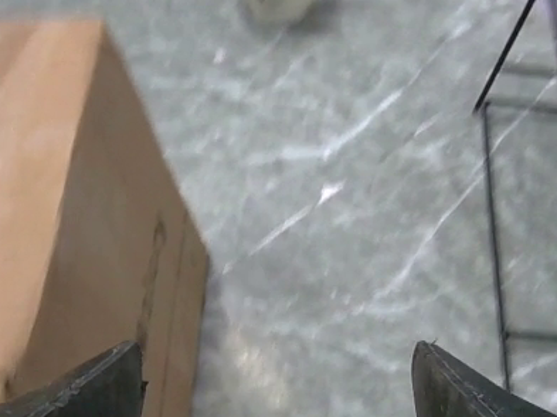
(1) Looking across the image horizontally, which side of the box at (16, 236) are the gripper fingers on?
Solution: right
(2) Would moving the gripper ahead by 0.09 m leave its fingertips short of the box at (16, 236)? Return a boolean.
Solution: False
